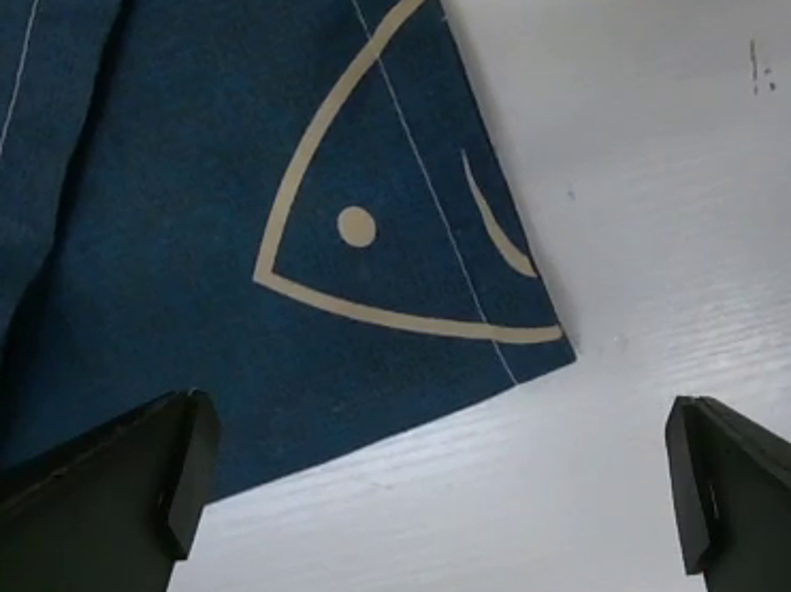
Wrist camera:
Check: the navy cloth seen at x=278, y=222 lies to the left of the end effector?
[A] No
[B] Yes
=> [B] Yes
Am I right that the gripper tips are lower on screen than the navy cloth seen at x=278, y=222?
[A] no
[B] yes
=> [B] yes
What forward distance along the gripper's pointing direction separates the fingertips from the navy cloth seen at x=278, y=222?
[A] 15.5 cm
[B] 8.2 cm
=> [B] 8.2 cm
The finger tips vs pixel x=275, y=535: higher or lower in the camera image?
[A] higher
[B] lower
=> [A] higher
